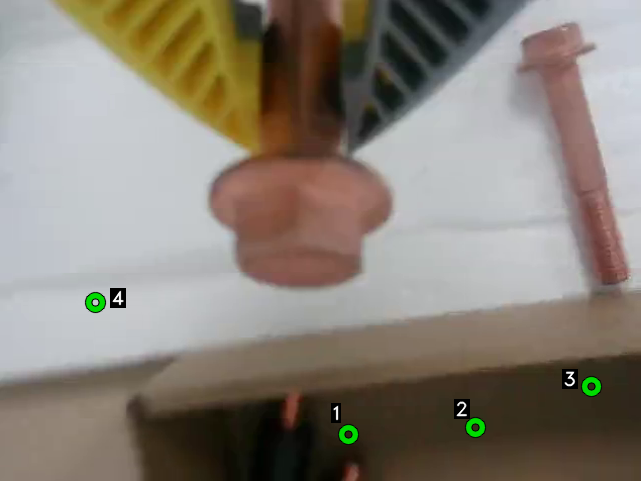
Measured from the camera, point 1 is 0.281 metres away.
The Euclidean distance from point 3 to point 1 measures 0.151 metres.
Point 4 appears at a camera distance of 0.305 metres.
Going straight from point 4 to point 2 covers 0.256 metres.
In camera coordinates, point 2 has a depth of 0.278 metres.
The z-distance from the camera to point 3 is 0.281 metres.
